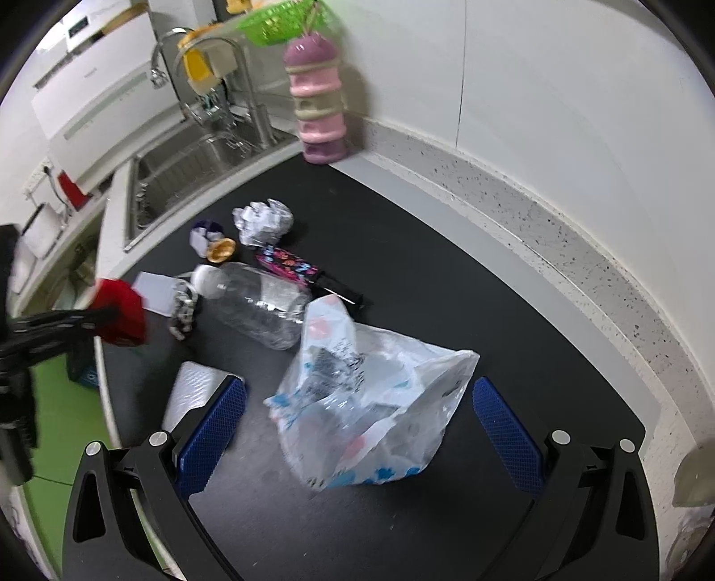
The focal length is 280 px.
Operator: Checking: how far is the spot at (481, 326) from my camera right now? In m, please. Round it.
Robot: Approximately 0.24 metres.
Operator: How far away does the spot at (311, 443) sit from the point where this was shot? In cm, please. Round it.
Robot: I'd say 15 centimetres.
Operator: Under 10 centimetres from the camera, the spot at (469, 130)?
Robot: No
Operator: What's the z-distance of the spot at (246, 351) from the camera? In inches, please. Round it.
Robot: It's about 10 inches away.
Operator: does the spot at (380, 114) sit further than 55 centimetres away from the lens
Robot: No
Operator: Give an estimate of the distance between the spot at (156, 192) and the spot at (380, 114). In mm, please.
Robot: My estimate is 628 millimetres.
